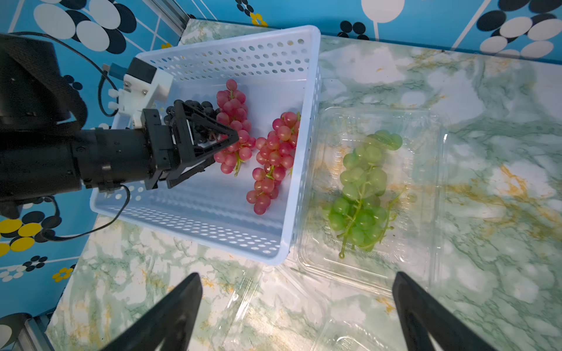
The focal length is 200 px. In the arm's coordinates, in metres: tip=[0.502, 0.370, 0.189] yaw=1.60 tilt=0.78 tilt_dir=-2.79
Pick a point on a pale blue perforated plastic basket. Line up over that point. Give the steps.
Pale blue perforated plastic basket: pixel (243, 63)
Going straight down, the gripper lands at: (332, 249)
Error right in the picture ≈ -0.121 m
Error up in the picture ≈ 0.257 m
Picture right, in the arm's axes = (cos(yaw), sin(yaw)) = (cos(1.60), sin(1.60)) = (-0.029, 1.000)
Picture up, in the arm's axes = (-sin(yaw), cos(yaw)) = (-1.000, -0.029)
Move = error right * picture right + error up * picture up = -0.121 * (-0.029, 1.000) + 0.257 * (-1.000, -0.029) = (-0.253, -0.128) m
New position = tip + move = (0.502, 0.370) + (-0.253, -0.128) = (0.249, 0.242) m
Length of the move = sqrt((-0.253)^2 + (-0.128)^2) = 0.284 m
Already lined up (within 0.02 m)? 0.284 >= 0.02, so no
